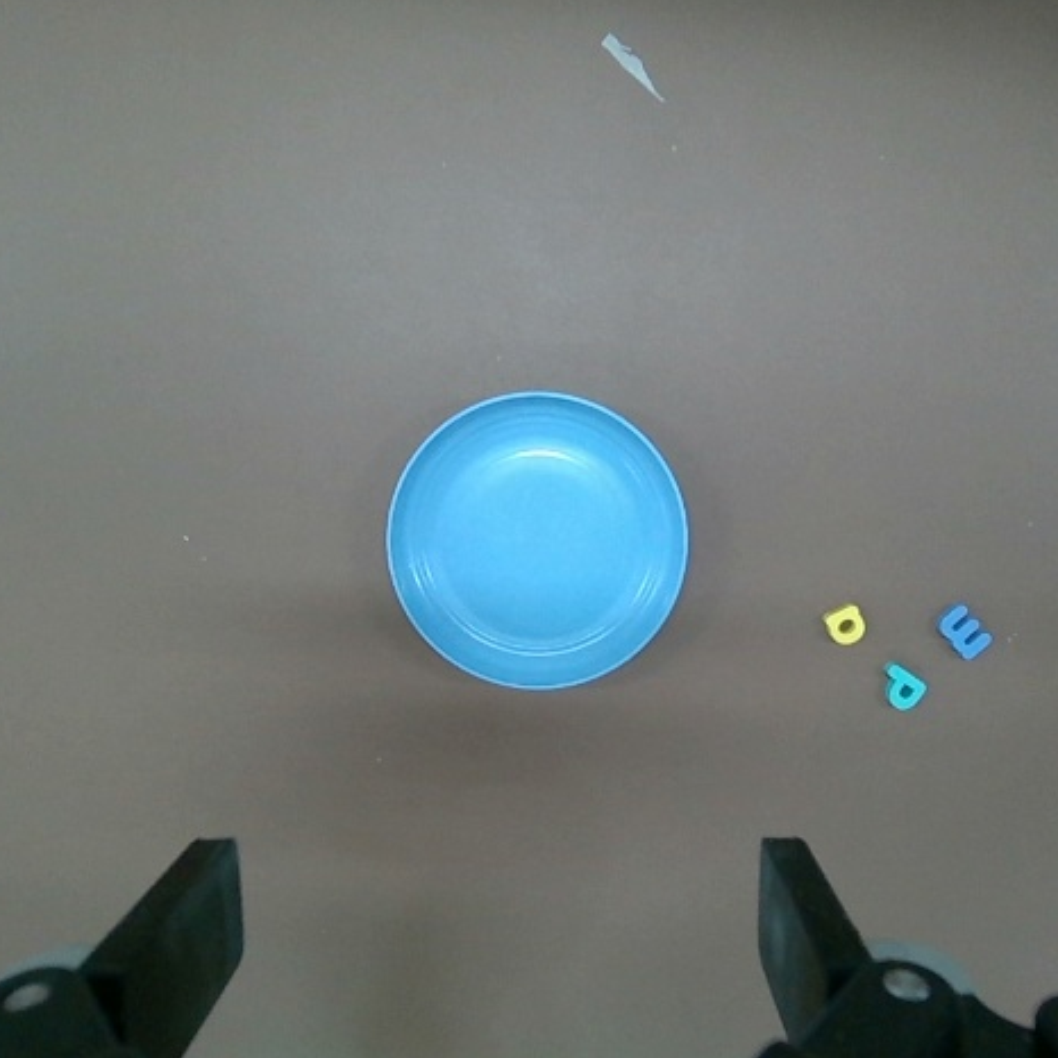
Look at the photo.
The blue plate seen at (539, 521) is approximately 198 millimeters in width.
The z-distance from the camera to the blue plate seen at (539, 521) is 598 millimeters.
